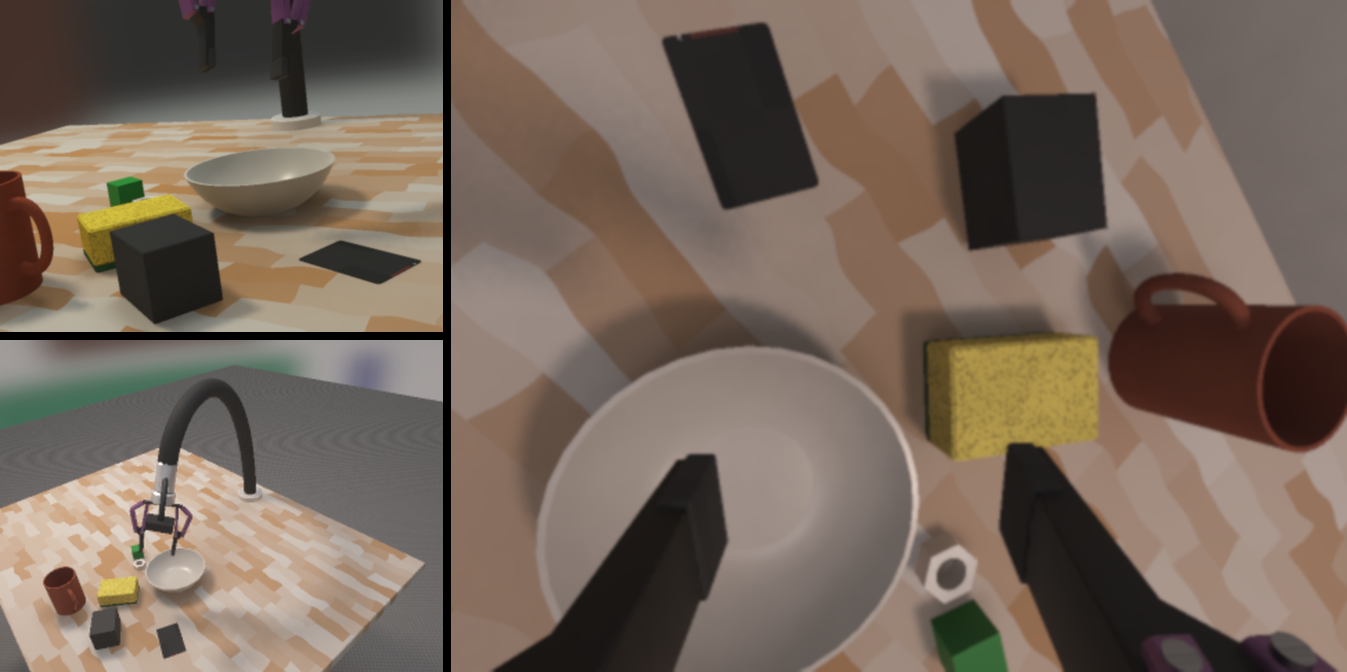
the depth at the sponge seen at [1010, 392]?
=> About 253 mm from the camera.
Give me the range from the camera to the card seen at [741, 112].
=> Somewhere near 233 mm.
Compute the depth of the box seen at [1032, 170] in camera coordinates.
=> Its depth is about 231 mm.
